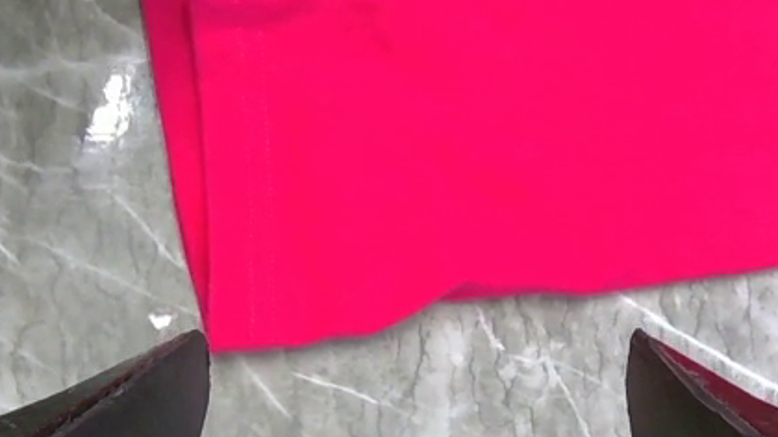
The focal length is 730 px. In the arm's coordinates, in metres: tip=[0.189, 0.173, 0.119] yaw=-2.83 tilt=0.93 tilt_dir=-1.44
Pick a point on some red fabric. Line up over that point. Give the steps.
Red fabric: pixel (480, 58)
Where the gripper would land: (352, 326)
Error right in the picture ~ 0.047 m
Error up in the picture ~ 0.098 m
Picture right, in the arm's axes = (cos(yaw), sin(yaw)) = (cos(-2.83), sin(-2.83)) = (-0.952, -0.307)
Picture up, in the arm's axes = (-sin(yaw), cos(yaw)) = (0.307, -0.952)
Move = error right * picture right + error up * picture up = 0.047 * (-0.952, -0.307) + 0.098 * (0.307, -0.952) = (-0.015, -0.108) m
Target = tip + move = (0.189, 0.173) + (-0.015, -0.108) = (0.174, 0.065) m
Length of the move = sqrt((-0.015)**2 + (-0.108)**2) = 0.109 m
Already lined up (within 0.02 m)? 0.109 >= 0.02, so no
